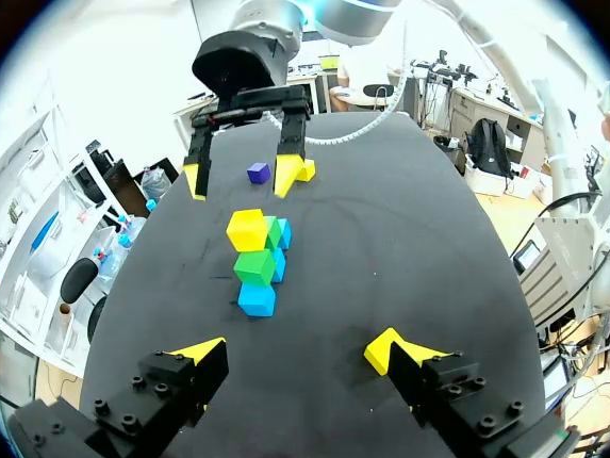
> Which is nearer to bumping into the bottom border of the picture: the purple cube located at <260, 170> or the blue cube located at <258, 298>?
the blue cube
> If the photo is cropped starting at the lower edge, would the yellow cube located at <248, 229> be removed before the blue cube located at <258, 298>?
no
> To focus on the green cube located at <256, 266> instead of the purple cube located at <260, 170>, should a photographer set the lens nearer or farther?
nearer
> If a point cloud filter discards everything nearer than a cutoff distance, which of the purple cube located at <260, 170> or the green cube located at <256, 266> could survive while the other is cut?
the purple cube
